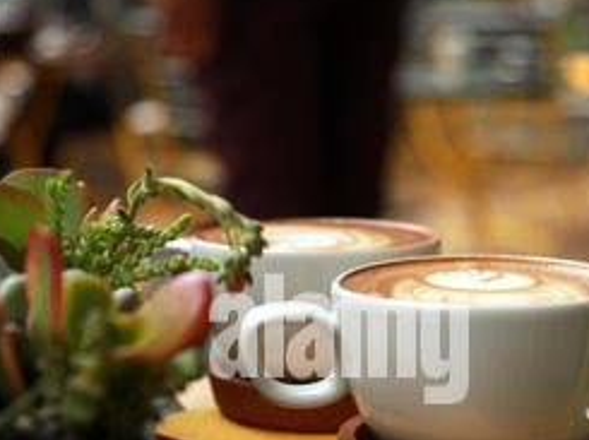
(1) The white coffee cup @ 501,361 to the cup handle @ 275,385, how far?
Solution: approx 9.0 centimetres
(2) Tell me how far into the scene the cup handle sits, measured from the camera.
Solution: Roughly 62.5 centimetres.
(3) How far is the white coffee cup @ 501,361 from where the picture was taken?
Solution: That's 58.0 centimetres.
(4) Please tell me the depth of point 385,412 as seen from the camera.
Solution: It's 61.0 centimetres away.
